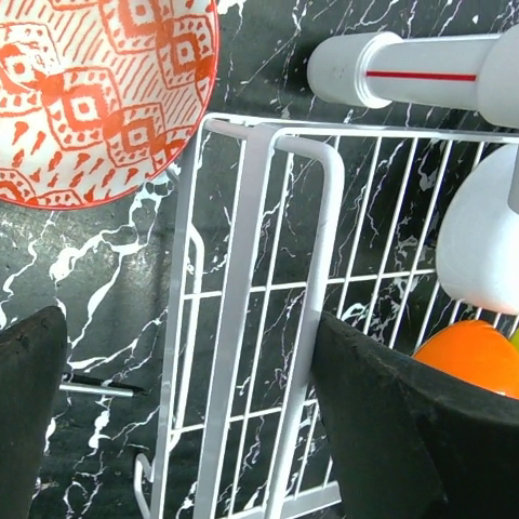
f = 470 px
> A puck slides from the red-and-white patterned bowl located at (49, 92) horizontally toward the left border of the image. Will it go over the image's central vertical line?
No.
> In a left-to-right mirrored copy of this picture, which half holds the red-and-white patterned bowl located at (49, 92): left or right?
Right.
